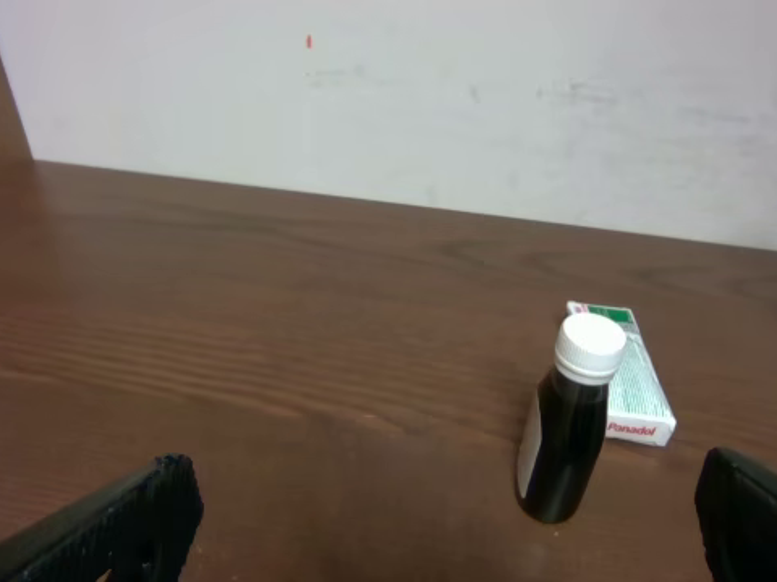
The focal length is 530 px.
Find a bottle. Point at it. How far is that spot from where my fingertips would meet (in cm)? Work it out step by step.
Where the fingertips would meet: pixel (431, 478), depth ≈ 9.5 cm
Bottle: pixel (564, 437), depth ≈ 24.7 cm
Forward = object depth - fingertip depth = 24.7 - 9.5 = 15.2 cm
Right of the fingertips ≈ 6.1 cm
Down from the fingertips ≈ 3.5 cm
Distance = sqrt(forward^2 + right^2 + down^2) = sqrt(15.2^2 + 6.1^2 + 3.5^2) = 16.7 cm
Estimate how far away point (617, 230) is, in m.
0.609
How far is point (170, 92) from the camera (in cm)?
58.4
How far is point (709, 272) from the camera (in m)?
0.544
